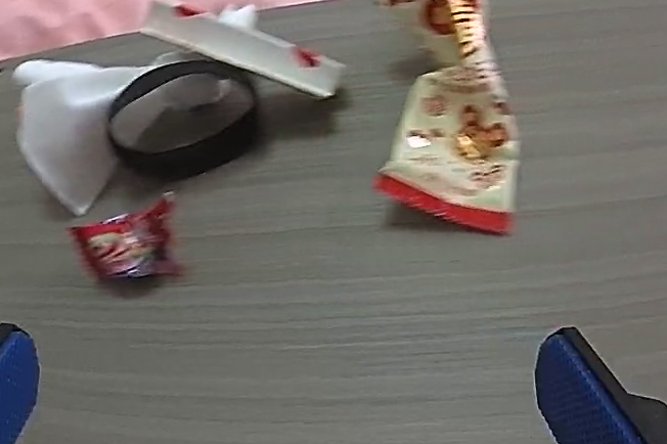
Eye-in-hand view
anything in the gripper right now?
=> no, it's empty
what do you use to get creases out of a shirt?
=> an iron
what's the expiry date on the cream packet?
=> Can't tell, no readable date shows in the photo.
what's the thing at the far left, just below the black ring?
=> a small shiny red wrapped packet
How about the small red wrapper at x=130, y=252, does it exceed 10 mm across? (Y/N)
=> Y
